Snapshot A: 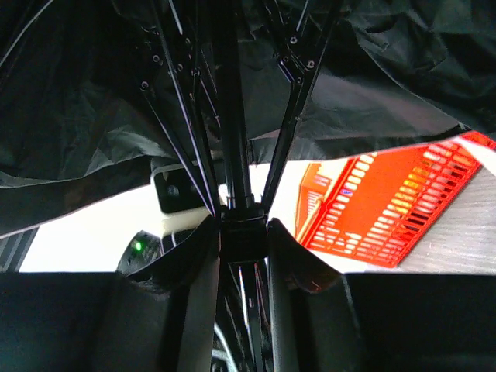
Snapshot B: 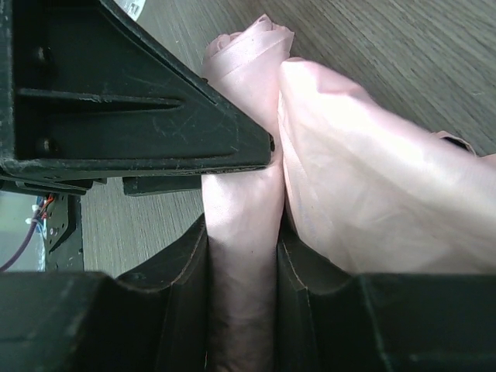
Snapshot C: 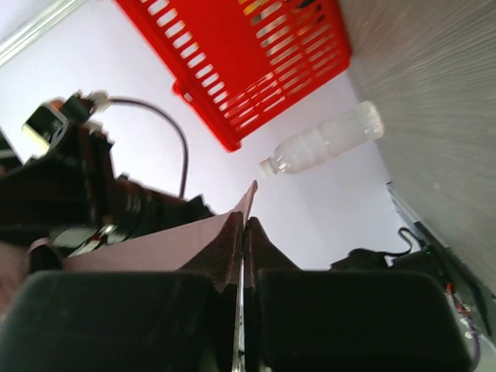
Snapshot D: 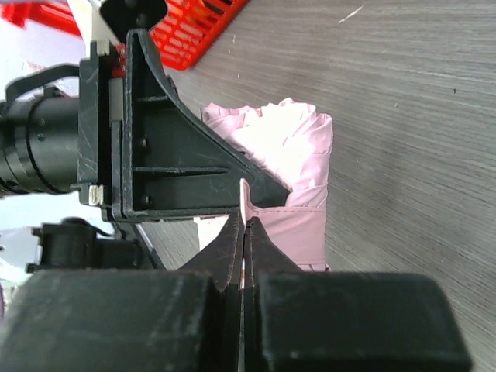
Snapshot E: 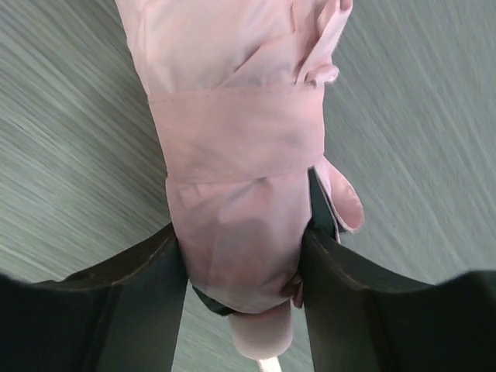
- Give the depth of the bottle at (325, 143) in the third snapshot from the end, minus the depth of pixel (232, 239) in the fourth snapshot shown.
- 15.0 inches
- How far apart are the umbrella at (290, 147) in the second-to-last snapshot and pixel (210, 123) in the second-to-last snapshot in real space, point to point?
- Roughly 1.9 inches
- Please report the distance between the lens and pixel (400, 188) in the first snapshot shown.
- Roughly 22.6 inches
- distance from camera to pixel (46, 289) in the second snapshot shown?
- Roughly 1.3 inches
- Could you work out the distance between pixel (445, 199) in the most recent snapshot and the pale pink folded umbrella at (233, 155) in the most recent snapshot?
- Roughly 7.2 inches
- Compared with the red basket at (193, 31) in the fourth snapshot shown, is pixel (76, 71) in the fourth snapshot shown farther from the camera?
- No
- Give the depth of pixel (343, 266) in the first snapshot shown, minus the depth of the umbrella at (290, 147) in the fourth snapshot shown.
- 21.9 inches
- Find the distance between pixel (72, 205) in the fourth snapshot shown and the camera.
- Roughly 27.9 inches
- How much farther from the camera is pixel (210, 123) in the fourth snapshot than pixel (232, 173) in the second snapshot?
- 2.2 inches
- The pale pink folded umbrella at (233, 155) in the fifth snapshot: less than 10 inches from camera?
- Yes
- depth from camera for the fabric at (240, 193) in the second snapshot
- Roughly 4.4 inches
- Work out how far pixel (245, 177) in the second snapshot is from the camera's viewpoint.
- Roughly 4.5 inches
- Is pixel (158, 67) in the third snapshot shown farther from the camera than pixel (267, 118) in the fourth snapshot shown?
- Yes
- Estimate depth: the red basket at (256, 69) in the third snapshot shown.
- Roughly 17.0 inches
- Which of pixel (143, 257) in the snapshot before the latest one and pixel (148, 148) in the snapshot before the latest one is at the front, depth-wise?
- Pixel (148, 148) in the snapshot before the latest one
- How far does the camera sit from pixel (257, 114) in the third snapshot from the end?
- Roughly 19.0 inches
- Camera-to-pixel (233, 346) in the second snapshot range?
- Roughly 4.2 inches
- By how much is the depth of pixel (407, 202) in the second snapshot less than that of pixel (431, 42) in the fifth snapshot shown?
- 2.7 inches
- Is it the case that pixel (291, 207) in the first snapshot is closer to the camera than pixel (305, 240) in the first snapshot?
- No
